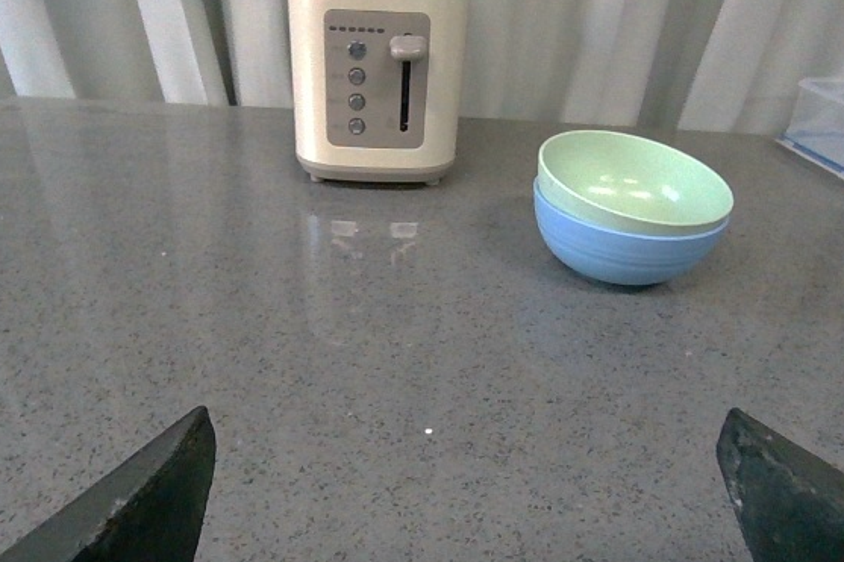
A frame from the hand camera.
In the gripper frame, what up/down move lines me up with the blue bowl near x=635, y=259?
It's 10.3cm down.
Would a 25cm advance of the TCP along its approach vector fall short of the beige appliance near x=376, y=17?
yes
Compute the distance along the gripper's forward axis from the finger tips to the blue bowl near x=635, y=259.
27.6cm more.
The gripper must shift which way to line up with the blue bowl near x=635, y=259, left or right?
Pretty sure it's right.
